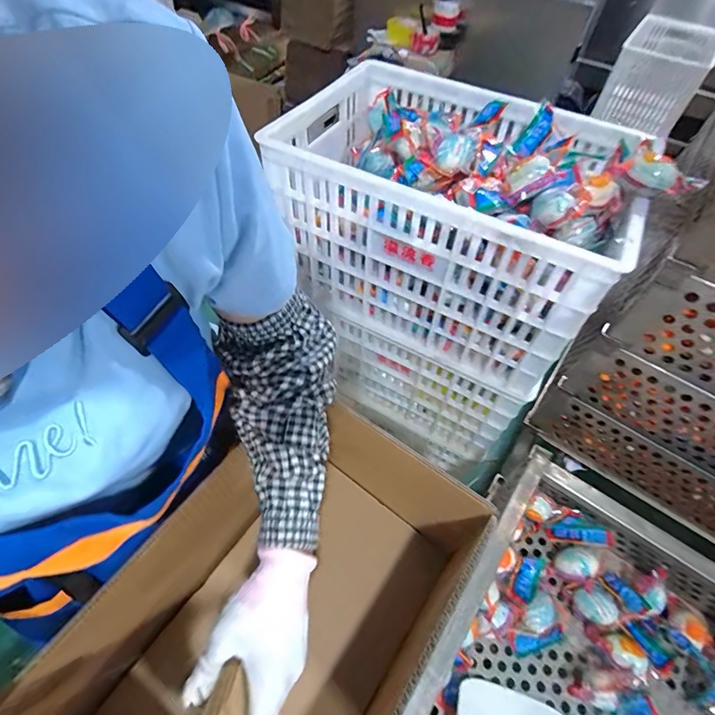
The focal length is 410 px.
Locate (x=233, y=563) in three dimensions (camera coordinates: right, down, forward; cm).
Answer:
(-16.5, 27.5, 54.5)

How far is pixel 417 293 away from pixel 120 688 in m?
0.615

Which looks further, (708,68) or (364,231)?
(708,68)

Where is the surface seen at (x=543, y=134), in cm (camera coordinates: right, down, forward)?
(25.3, -30.3, 55.7)

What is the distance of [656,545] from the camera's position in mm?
525

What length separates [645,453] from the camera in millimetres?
629

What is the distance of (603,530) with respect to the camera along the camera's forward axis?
60.0cm

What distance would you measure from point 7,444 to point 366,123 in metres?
0.670

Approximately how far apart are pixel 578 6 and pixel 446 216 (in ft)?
4.081

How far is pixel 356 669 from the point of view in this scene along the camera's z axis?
51.2 centimetres

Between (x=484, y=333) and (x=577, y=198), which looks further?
(x=484, y=333)

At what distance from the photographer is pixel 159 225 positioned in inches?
8.20

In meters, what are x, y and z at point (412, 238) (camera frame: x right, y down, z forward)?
(0.070, -0.150, 0.516)

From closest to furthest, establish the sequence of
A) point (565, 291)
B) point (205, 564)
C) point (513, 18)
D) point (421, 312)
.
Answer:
point (565, 291)
point (205, 564)
point (421, 312)
point (513, 18)

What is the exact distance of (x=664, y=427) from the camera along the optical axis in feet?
1.893

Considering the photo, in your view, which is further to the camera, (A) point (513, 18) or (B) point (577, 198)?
(A) point (513, 18)

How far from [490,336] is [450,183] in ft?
0.694

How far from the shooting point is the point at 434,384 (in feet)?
2.369

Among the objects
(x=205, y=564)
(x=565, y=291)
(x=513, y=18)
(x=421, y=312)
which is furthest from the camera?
(x=513, y=18)

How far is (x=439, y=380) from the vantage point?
70.2 centimetres

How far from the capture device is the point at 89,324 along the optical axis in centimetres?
20.3

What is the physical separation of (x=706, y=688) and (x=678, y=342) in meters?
0.454

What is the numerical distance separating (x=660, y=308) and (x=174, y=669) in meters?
0.716
